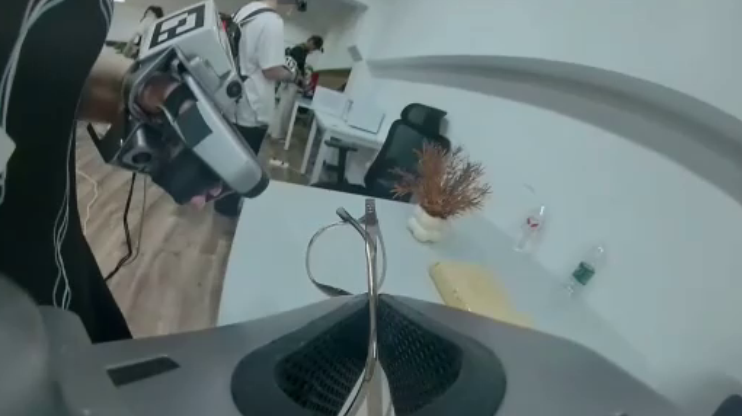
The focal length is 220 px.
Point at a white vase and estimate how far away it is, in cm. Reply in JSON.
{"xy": [427, 227], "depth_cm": 57.0}
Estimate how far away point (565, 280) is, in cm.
63.1
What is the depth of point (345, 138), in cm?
178.2
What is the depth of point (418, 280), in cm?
44.1
